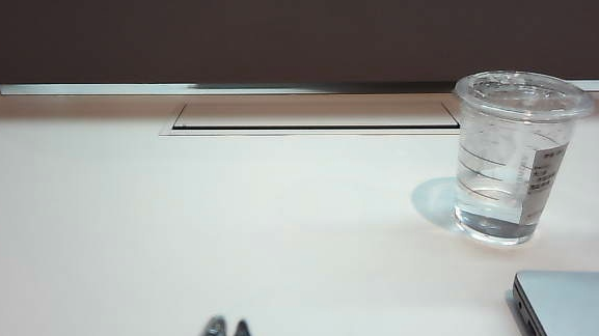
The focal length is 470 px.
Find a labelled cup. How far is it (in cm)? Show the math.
Position in the image: (517, 160)
Edge pixels: (523, 72), (523, 242)
Apparent span = 242 - 72 = 170 px
Real span ~ 14.2 cm
Distance from the camera = focal length * real span / apparent span = 470 * 14.2 / 170 = 39.3 cm
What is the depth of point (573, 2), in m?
0.665
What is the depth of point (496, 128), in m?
0.355
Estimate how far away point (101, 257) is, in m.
0.398
